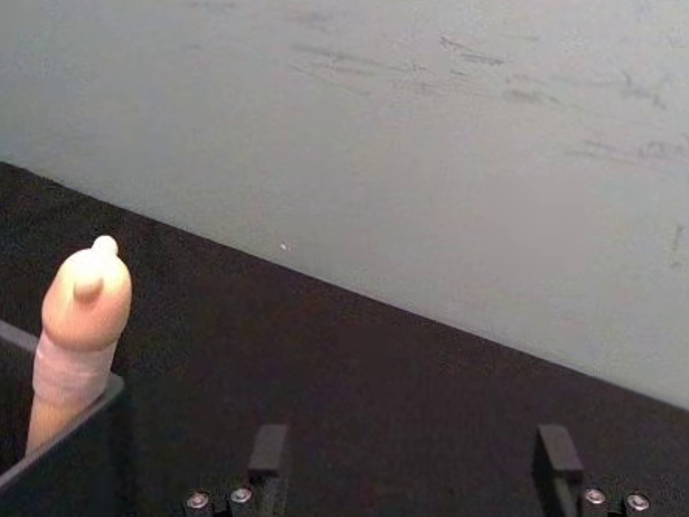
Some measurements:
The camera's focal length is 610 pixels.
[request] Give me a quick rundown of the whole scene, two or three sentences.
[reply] A black surface meets a scuffed grey wall or panel running diagonally across the view. On the left, a beige rounded object with a small knob on its tip and a paler band around it sticks up from a dark open container. Two dark gripper fingers with visible screws show at the bottom edge.
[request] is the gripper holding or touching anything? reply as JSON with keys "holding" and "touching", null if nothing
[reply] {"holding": null, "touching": null}
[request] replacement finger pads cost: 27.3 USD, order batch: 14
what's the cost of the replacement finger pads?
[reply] The replacement finger pads cost 27.3 USD.
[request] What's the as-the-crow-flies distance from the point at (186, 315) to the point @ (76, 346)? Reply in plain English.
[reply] Around 25.9 centimetres.
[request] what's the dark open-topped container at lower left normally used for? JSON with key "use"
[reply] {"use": "holding or storing items"}
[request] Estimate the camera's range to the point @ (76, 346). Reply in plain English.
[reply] 13.3 centimetres from the camera.
